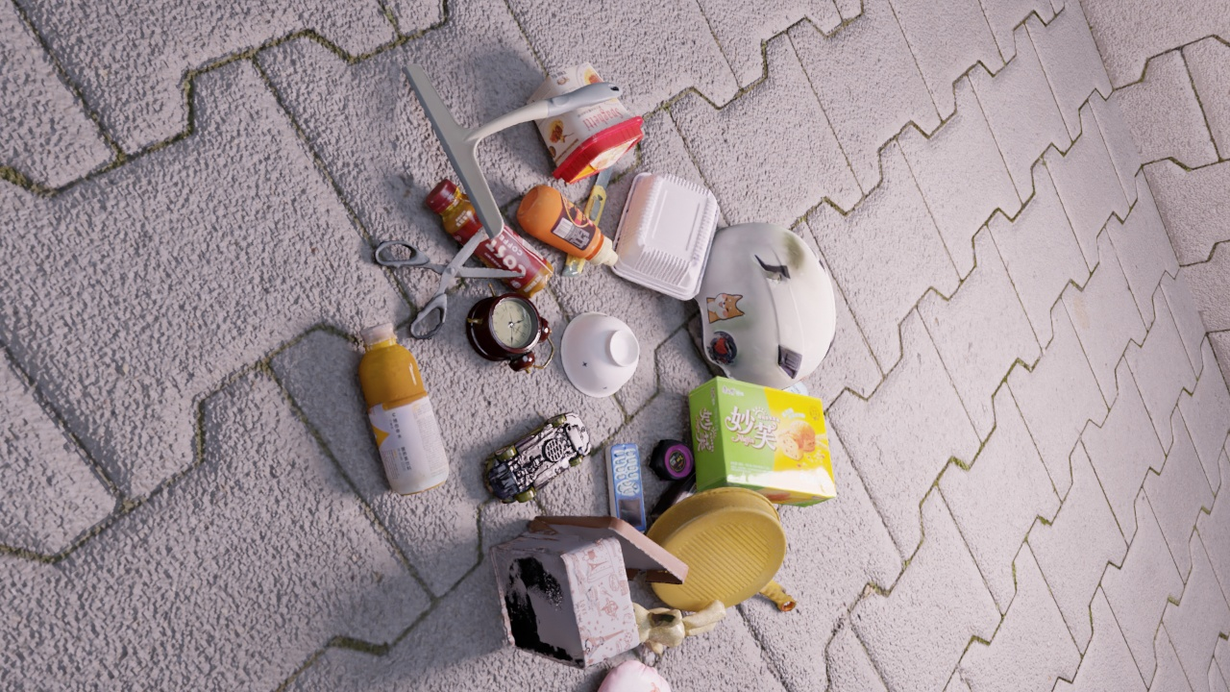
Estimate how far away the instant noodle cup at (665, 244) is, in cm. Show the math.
Endpoints: (681, 177), (650, 289)
Real span ≈ 16.4 cm
Apparent span = √((681 - 650)² + (289 - 177)²) = 116 px
Focal length ≈ 880 px
Distance from the camera = focal length × real span / apparent span = 880 × 16.4 / 116 = 124.4 cm
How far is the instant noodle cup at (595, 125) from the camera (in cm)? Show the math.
Endpoints: (566, 68), (607, 168)
Real span ≈ 14.4 cm
Apparent span = √((607 - 566)² + (168 - 68)²) = 108 px
Distance from the camera = focal length × real span / apparent span = 880 × 14.4 / 108 = 117.3 cm
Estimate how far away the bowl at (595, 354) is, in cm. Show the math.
Endpoints: (598, 312), (598, 397)
Real span ≈ 11.4 cm
Apparent span = 397 - 312 = 85 px
Distance from the camera = focal length × real span / apparent span = 880 × 11.4 / 85 = 118.0 cm
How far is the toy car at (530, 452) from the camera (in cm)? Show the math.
Endpoints: (487, 489), (586, 428)
Real span ≈ 14.5 cm
Apparent span = √((586 - 487)² + (489 - 428)²) = 116 px
Distance from the camera = focal length × real span / apparent span = 880 × 14.5 / 116 = 110.0 cm
